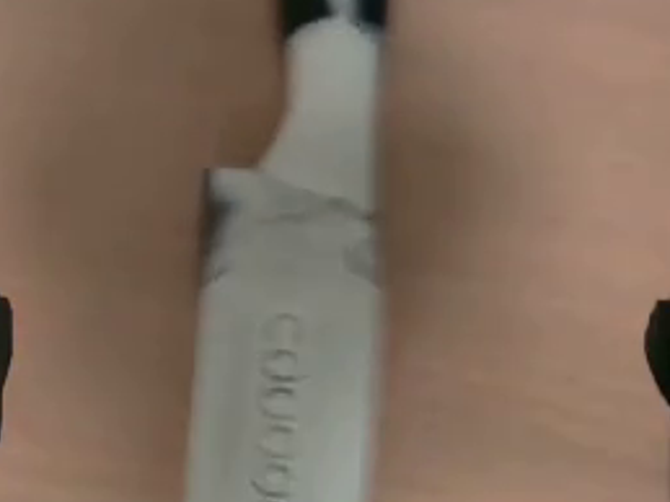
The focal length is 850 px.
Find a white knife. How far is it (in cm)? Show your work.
Position in the image: (291, 262)
Edges: (199, 327), (378, 339)
Apparent size = sqrt((378 - 199)**2 + (339 - 327)**2) = 179 px
True size ~ 4.4 cm
Depth = focal length * true size / apparent size = 850 * 4.4 / 179 = 20.9 cm
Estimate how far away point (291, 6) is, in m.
0.22
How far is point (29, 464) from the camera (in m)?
0.21
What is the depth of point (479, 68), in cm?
23.2
